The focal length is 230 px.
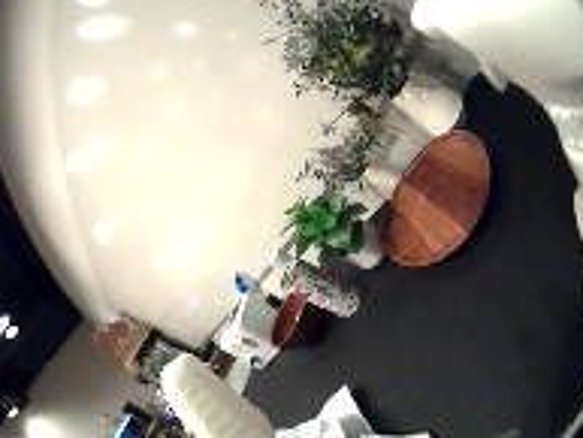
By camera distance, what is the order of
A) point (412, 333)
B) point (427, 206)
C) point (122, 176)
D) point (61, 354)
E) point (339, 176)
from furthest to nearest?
1. point (61, 354)
2. point (122, 176)
3. point (339, 176)
4. point (427, 206)
5. point (412, 333)

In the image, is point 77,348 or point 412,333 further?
point 77,348

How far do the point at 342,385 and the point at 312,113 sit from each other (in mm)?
615

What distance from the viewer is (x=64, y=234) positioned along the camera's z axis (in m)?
1.499

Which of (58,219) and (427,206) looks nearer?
(427,206)

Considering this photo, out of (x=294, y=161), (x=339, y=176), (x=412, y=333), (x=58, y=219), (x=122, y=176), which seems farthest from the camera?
(x=58, y=219)

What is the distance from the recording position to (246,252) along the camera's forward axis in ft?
3.116

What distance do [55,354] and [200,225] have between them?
6.933m

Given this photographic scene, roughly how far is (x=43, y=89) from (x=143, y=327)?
240.5cm

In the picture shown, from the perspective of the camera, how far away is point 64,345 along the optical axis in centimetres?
367.7

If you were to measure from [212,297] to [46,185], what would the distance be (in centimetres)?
163.5

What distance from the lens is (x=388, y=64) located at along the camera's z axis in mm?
332

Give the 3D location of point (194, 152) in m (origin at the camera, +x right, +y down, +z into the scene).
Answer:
(-0.319, -0.223, 0.703)

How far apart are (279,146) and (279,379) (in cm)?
69.4

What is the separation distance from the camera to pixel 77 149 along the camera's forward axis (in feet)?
2.621

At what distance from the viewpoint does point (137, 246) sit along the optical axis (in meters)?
1.167

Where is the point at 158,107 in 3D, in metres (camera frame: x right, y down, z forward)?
(-0.427, -0.371, 0.617)

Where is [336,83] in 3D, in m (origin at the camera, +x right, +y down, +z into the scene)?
(0.091, -0.235, 0.370)

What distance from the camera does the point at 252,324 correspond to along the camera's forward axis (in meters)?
0.755

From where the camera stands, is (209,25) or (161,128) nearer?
(209,25)

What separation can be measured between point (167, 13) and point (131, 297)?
2.228 metres

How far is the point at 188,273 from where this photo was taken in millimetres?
1177

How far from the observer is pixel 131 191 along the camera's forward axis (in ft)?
2.933
